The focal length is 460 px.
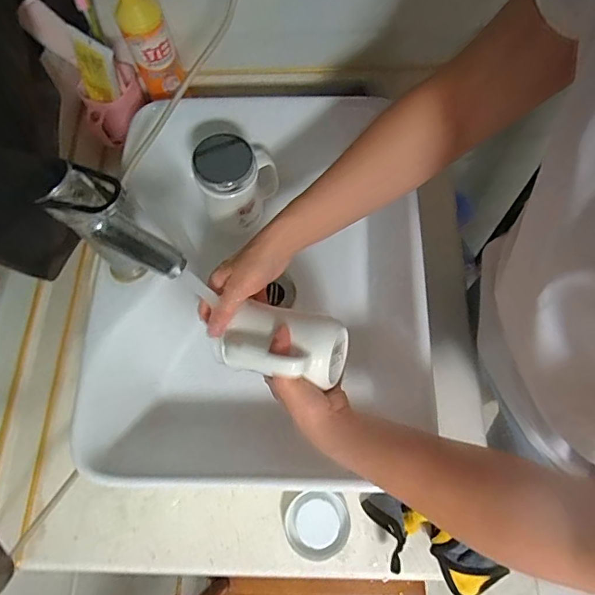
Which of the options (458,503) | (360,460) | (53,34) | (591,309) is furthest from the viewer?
(53,34)

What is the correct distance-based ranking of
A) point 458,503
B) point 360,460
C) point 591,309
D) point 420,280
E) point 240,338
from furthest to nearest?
point 420,280 → point 240,338 → point 360,460 → point 458,503 → point 591,309

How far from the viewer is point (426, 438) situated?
1.331 ft

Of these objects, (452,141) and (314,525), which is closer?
(452,141)

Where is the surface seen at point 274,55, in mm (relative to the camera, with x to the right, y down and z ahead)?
(-34, -363, 686)

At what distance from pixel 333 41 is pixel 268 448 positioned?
0.588m

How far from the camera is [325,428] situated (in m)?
0.429

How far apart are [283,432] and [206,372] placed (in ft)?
0.405

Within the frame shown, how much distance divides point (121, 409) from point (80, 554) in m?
0.187

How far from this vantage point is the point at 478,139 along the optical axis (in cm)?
42.8

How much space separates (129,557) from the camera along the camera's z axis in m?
0.553

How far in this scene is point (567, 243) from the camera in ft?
0.864

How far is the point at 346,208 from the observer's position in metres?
0.466

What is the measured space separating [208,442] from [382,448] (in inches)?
9.82

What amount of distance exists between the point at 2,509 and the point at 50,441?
3.41 inches

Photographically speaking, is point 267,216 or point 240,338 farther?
point 267,216

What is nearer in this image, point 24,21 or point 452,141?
point 452,141

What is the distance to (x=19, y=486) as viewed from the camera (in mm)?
541

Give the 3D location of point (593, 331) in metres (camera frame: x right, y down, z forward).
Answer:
(0.168, 0.019, 0.260)

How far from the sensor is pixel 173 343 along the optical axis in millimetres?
578

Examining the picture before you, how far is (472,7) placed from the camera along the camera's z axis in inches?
23.85

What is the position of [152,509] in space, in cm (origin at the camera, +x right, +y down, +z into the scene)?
(-17.5, 25.5, 56.6)

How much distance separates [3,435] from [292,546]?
360mm
